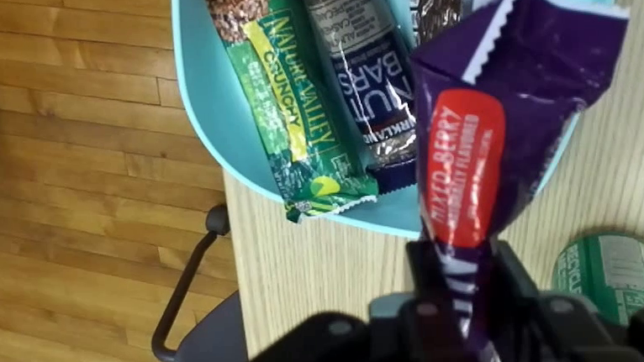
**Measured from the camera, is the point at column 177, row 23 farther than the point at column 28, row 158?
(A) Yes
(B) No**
B

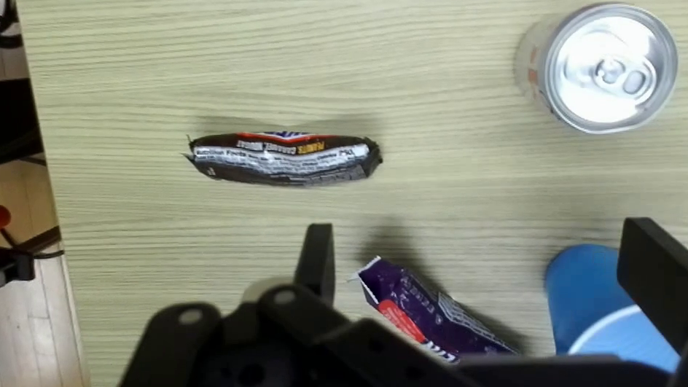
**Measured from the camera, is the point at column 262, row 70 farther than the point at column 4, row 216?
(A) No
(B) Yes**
A

